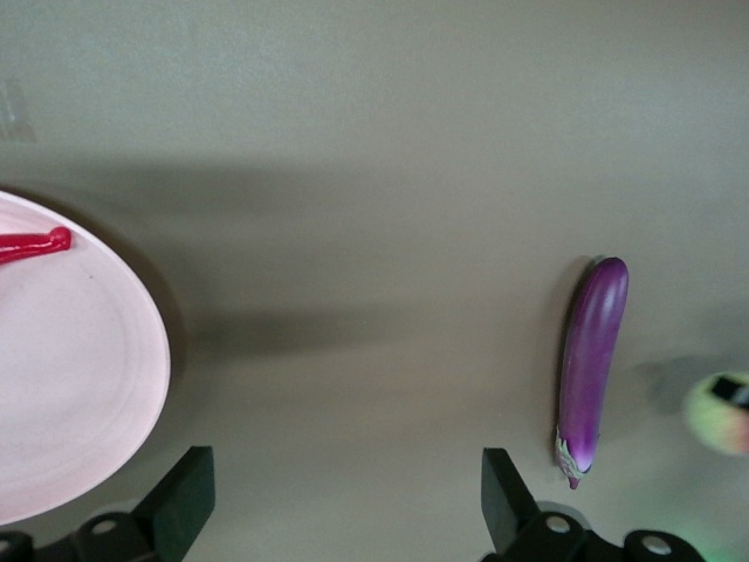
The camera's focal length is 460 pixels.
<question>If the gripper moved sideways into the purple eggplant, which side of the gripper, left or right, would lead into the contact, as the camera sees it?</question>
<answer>right</answer>
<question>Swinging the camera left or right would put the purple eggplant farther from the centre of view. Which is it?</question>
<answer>left</answer>
